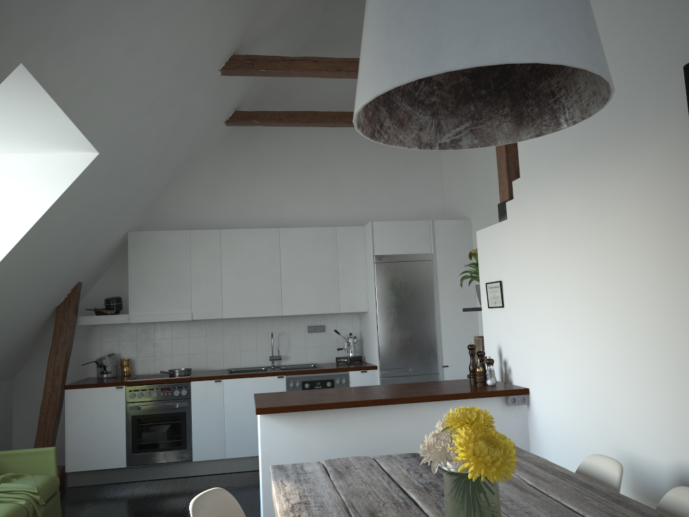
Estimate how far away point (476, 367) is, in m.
4.024
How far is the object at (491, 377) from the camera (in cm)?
392.9
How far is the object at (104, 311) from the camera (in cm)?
598.7
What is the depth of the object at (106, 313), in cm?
603.2
